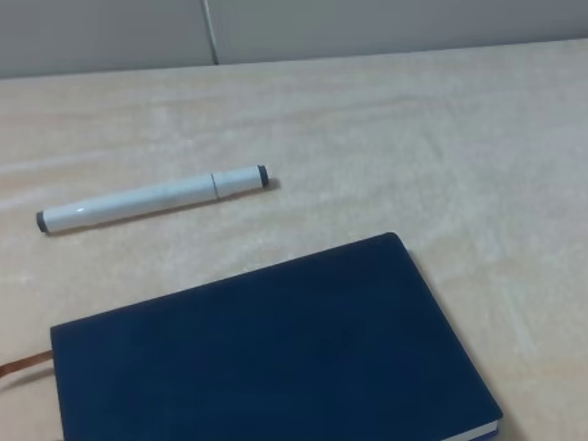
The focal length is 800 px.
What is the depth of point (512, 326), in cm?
46.5
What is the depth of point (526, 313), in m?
0.472
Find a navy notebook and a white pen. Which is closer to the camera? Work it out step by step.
Navy notebook: at (238, 400), depth ≈ 41.5 cm
White pen: at (209, 188), depth ≈ 53.1 cm
Comparison: 41.5 < 53.1
Closer to the camera: navy notebook
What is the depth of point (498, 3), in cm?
63.3
